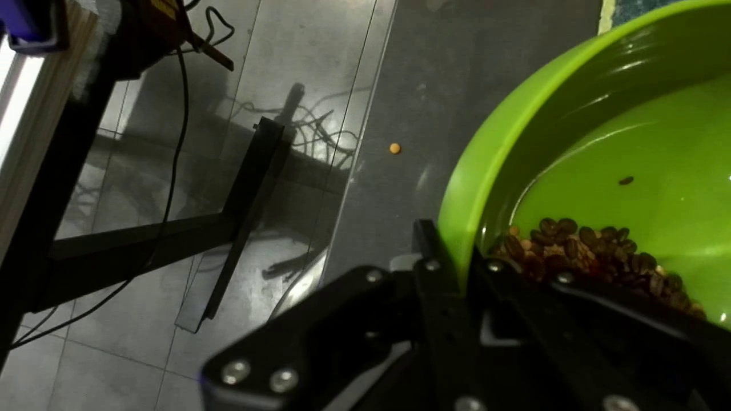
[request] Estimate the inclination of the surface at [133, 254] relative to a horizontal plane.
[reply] around 89°
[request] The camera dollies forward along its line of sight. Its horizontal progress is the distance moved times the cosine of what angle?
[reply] around 86°
